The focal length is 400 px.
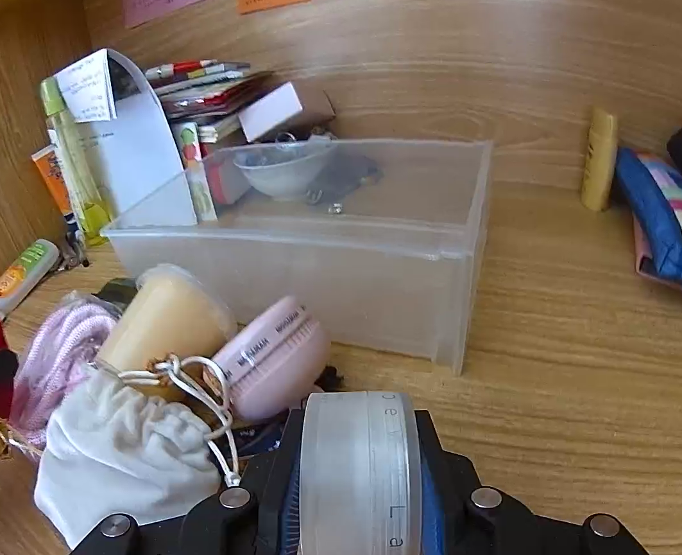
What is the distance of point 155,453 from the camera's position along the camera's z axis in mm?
134

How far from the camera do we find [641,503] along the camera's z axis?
0.119m

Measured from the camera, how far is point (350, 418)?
0.331 ft

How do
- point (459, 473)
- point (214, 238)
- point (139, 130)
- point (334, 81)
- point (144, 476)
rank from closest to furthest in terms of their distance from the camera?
point (459, 473) → point (144, 476) → point (214, 238) → point (139, 130) → point (334, 81)

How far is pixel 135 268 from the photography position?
0.268 meters

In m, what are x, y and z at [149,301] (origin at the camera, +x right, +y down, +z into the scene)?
(-0.102, 0.011, 0.195)

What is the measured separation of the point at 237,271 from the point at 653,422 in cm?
24.9

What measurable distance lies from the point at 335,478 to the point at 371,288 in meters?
0.117

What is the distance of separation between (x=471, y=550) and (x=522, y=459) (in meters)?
0.118

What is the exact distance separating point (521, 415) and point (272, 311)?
0.431 ft

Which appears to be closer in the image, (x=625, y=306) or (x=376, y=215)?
(x=625, y=306)

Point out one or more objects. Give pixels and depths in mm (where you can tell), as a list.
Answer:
- white drawstring pouch [125,464]: 128 mm
- small bowl [285,169]: 362 mm
- wooden desk [587,387]: 179 mm
- pink round case [272,361]: 161 mm
- clear plastic bin [362,265]
- frosted round jar [360,490]: 84 mm

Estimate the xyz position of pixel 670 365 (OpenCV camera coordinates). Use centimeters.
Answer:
(20.3, 4.7, 17.7)

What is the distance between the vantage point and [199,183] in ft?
1.154

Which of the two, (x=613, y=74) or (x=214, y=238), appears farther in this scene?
(x=613, y=74)

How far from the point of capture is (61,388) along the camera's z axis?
199 mm

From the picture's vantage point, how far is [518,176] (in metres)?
0.388

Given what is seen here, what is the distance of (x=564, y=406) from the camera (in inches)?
6.81
